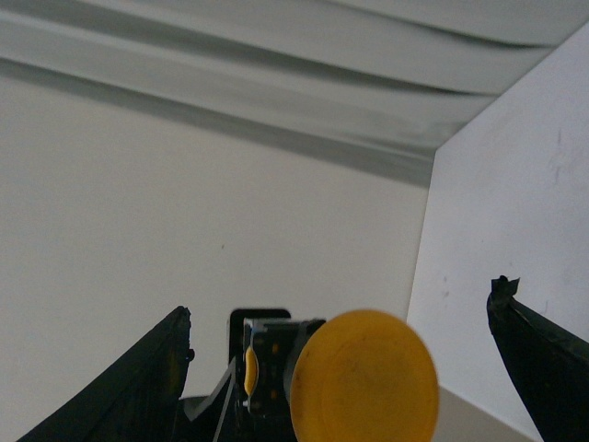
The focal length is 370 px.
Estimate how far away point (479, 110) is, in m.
0.644
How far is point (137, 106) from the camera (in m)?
0.818
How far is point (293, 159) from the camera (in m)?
0.829
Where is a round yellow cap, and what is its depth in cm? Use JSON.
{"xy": [364, 384], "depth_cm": 8.0}
